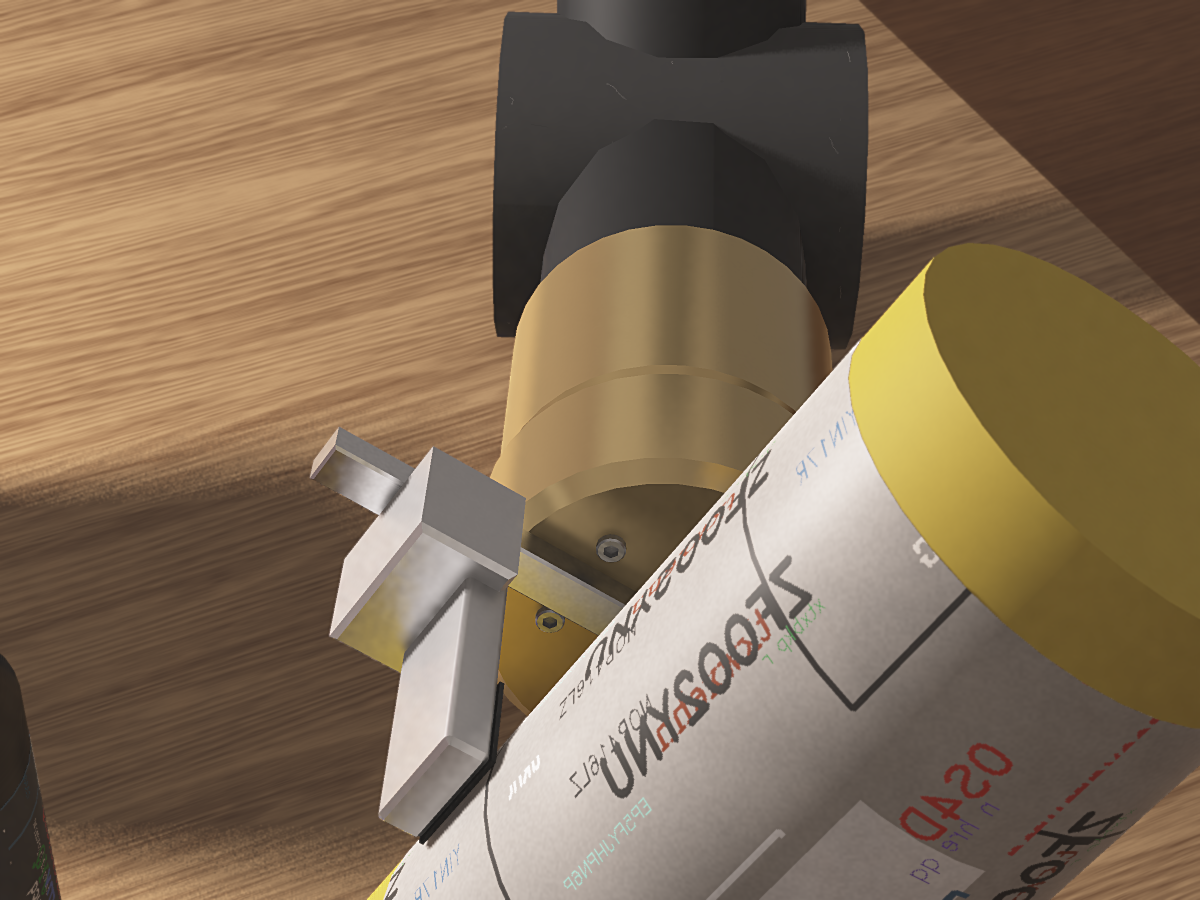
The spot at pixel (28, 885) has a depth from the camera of 24.2in.
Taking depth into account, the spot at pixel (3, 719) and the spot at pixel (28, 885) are 2.1in apart.
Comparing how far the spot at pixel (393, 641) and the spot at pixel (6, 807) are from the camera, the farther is the spot at pixel (6, 807).
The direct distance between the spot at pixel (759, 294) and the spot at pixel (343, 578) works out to 4.1in.
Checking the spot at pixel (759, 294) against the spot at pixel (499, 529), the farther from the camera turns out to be the spot at pixel (759, 294).
